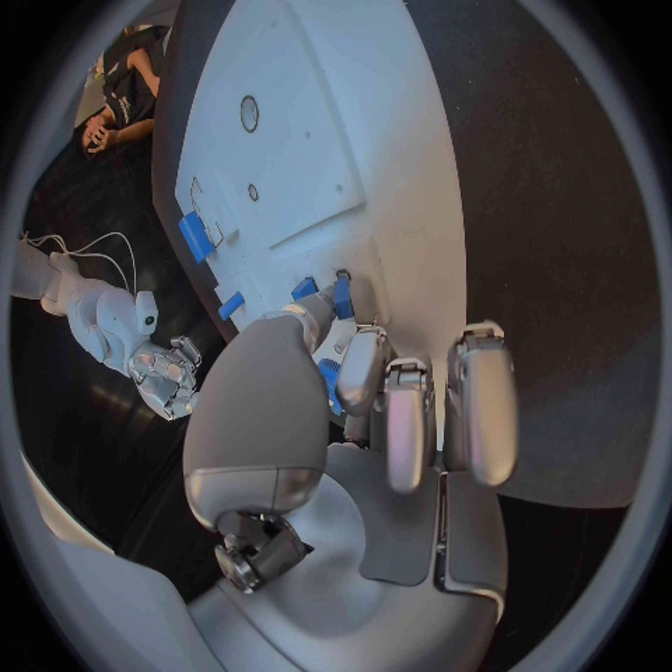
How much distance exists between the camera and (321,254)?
129mm

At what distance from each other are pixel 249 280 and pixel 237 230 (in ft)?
0.178

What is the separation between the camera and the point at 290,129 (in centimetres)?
8.4

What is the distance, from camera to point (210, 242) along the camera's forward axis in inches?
8.54

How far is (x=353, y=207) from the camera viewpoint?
0.102m

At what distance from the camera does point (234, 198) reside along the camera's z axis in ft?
0.482

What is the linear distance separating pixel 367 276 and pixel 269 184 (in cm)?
8.8

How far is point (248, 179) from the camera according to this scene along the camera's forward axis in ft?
0.402

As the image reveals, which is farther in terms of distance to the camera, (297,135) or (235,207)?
(235,207)

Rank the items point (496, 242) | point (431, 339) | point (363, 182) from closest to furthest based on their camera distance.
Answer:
point (496, 242)
point (363, 182)
point (431, 339)

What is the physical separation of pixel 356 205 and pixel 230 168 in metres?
0.124

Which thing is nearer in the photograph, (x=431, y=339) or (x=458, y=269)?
(x=458, y=269)

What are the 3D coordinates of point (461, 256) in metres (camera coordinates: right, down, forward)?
(0.064, -0.034, 0.084)

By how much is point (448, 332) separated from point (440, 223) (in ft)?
0.189

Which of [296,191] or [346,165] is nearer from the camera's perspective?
[346,165]

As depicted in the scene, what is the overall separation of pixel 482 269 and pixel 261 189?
153 millimetres

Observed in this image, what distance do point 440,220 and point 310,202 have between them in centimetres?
7.6

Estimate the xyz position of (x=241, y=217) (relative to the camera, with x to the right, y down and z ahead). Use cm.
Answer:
(-9.5, -9.5, 16.0)

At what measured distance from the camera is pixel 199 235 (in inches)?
8.01

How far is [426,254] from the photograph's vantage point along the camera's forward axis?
9.5cm

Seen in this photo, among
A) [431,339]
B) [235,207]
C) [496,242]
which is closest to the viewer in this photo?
[496,242]

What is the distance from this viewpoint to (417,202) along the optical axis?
82mm

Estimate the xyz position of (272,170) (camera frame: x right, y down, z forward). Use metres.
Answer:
(-0.045, -0.092, 0.107)
